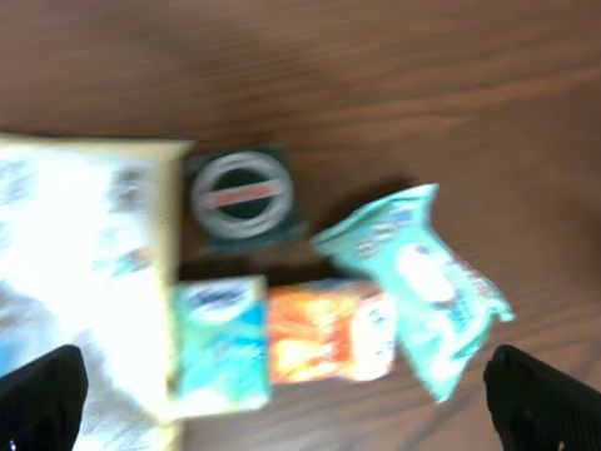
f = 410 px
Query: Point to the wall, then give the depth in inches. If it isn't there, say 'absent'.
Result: absent
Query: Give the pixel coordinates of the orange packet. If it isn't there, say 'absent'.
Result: (329, 331)
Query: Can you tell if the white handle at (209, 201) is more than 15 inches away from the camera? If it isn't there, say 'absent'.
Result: absent
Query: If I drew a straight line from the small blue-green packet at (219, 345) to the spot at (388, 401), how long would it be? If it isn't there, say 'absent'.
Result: 4.6 inches
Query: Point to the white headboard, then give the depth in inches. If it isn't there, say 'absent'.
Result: absent
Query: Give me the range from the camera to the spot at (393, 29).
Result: 12.7 inches
